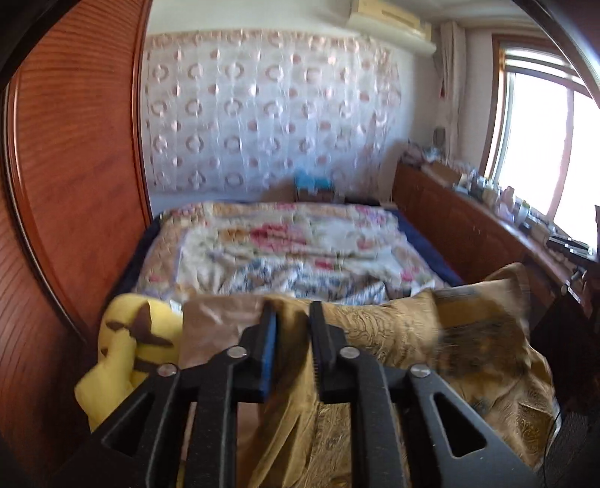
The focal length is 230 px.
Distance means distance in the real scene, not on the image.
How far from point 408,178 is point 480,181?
2.414 feet

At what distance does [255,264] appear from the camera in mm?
870

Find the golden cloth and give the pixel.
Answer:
(394, 323)

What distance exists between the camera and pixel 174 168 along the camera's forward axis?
1671 mm

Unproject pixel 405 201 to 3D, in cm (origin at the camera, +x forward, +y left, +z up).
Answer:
(203.7, -109.0, 50.1)

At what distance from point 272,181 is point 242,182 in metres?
0.264

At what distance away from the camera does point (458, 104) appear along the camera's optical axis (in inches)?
54.88

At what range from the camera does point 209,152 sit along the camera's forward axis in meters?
1.674

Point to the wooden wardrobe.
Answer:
[75, 158]

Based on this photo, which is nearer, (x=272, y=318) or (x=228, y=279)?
(x=272, y=318)

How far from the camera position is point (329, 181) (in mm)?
1974

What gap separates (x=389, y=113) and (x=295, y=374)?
2296mm

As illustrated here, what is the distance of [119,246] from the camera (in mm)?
707

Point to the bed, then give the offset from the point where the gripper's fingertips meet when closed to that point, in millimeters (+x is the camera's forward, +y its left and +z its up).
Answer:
(285, 248), offset (873, 38, 52)

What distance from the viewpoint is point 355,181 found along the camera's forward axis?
208.7 centimetres

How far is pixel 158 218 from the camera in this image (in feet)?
3.497

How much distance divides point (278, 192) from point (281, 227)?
94.3cm

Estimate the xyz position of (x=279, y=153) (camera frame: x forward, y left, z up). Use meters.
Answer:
(1.813, 0.124, 0.828)

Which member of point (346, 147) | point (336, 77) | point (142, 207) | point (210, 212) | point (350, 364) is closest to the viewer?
point (350, 364)

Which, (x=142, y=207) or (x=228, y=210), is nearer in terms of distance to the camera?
(x=142, y=207)
